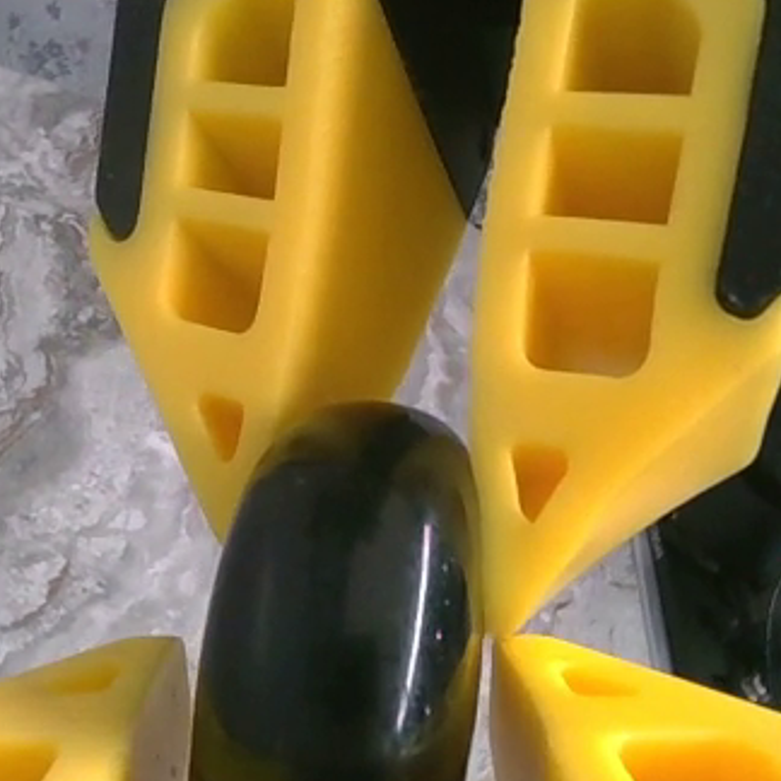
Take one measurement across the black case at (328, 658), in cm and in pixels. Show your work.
Real size ≈ 2.1 cm
Edges: (203, 648), (477, 670)
Apparent size = sqrt((477 - 203)^2 + (670 - 648)^2) = 275 px
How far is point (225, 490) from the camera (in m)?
0.092
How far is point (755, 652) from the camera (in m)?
0.450
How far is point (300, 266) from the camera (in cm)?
9.1
